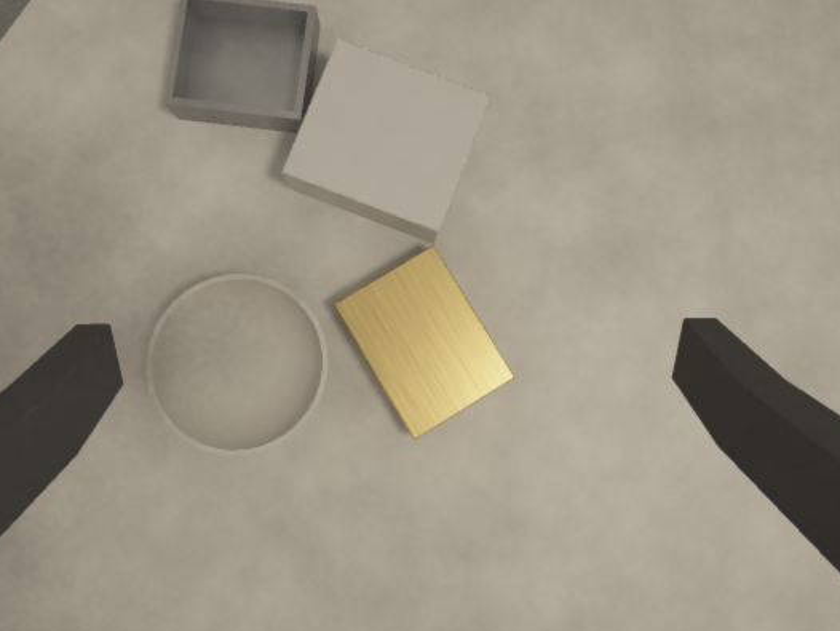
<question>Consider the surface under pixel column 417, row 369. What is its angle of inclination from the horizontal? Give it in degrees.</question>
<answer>0 deg</answer>
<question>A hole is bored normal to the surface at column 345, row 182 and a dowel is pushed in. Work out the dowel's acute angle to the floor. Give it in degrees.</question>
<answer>90 deg</answer>
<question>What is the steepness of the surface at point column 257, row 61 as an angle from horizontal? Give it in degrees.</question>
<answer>0 deg</answer>
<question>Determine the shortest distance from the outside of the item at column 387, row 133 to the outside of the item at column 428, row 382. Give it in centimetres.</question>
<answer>0.4 centimetres</answer>
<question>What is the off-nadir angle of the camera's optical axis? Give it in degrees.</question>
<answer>4 deg</answer>
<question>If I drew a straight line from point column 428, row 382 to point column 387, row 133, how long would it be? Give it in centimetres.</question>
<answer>14.5 centimetres</answer>
